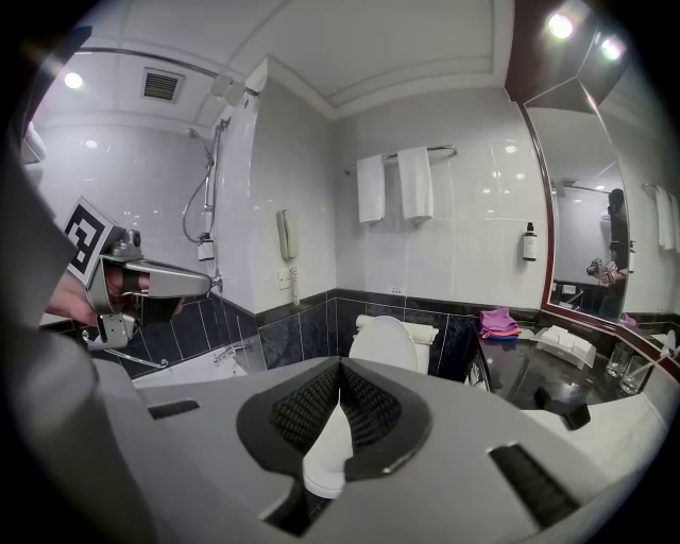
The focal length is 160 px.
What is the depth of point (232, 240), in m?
0.650
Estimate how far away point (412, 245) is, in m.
0.773
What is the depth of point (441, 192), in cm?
65.2
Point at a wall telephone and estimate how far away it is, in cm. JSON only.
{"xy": [287, 225], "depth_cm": 65.2}
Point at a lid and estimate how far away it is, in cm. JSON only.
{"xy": [386, 342], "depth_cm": 70.7}
